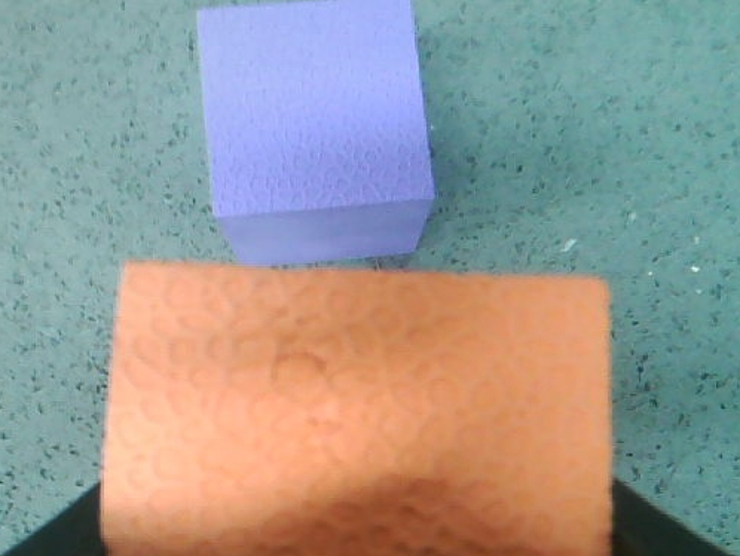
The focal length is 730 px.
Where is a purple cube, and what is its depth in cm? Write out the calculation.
Location: (312, 95)
Opposite edges: (208, 140), (425, 120)
Span in the image = sqrt((425 - 208)**2 + (140 - 120)**2) = 218 px
True span ~ 5.9 cm
Depth = focal length * true span / span in the image = 730 * 5.9 / 218 = 19.8 cm
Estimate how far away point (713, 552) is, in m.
0.081
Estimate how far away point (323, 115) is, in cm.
19.9
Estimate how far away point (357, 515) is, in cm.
8.4
